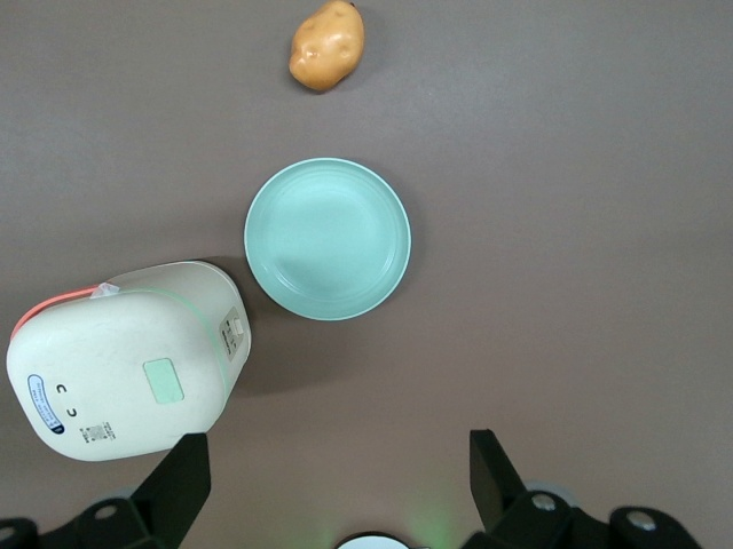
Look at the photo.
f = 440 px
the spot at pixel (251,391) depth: 61 centimetres
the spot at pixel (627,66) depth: 51 centimetres
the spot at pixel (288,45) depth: 49 centimetres
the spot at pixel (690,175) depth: 54 centimetres
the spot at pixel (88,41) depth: 49 centimetres
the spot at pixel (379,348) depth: 60 centimetres
